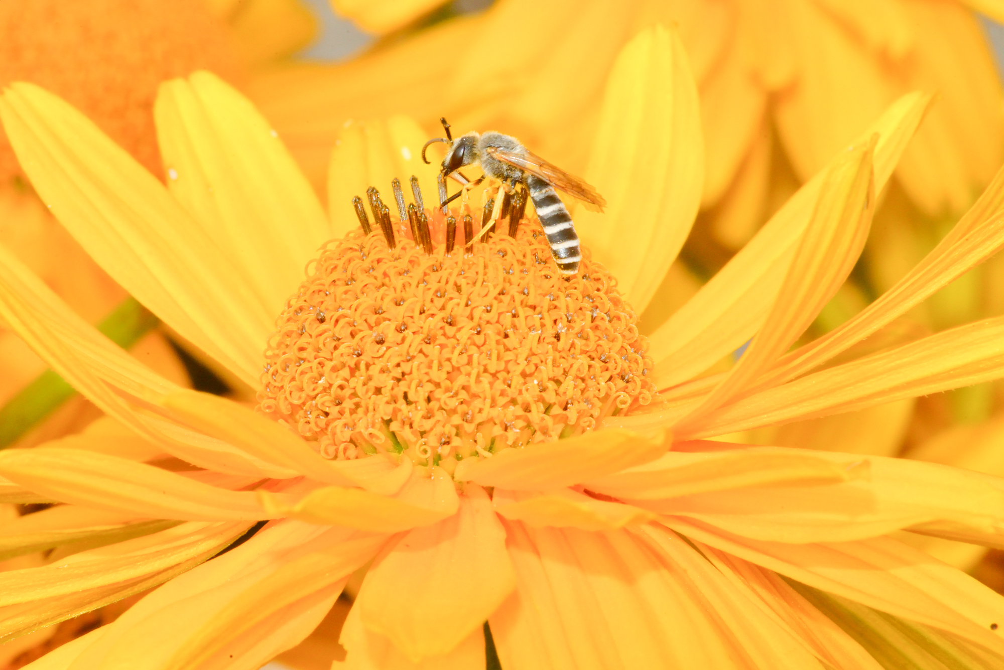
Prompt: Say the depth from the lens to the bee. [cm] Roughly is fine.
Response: 8

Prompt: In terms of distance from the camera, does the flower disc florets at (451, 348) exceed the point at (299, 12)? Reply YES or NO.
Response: NO

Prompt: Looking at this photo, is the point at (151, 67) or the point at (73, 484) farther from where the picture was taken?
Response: point at (151, 67)

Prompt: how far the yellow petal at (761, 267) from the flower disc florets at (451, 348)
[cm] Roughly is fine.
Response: 2

